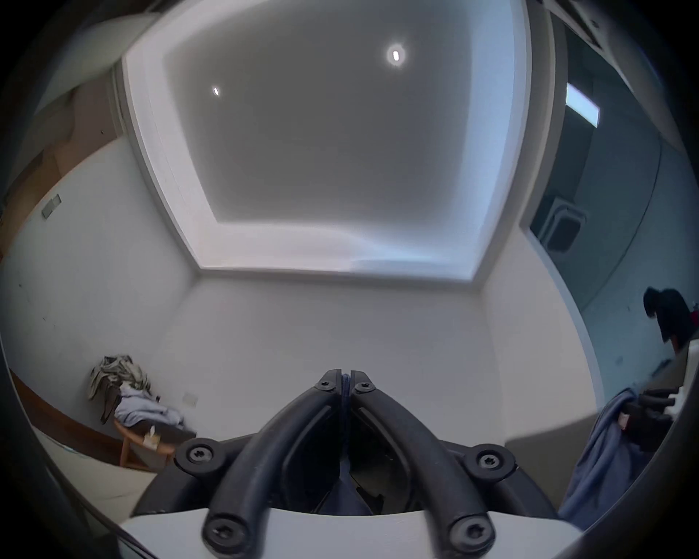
Question: Say the depth of the surface at (497, 210). (Unit: meters)
Answer: 1.27 meters

Question: Depth estimate for the surface at (442, 264), please. (Unit: meters)
Answer: 1.98 meters

Question: The surface at (233, 213) is how far from the camera in meters?
Answer: 1.84 meters

Question: The surface at (394, 166) is how far from the surface at (466, 178) in meters?
Answer: 0.59 meters

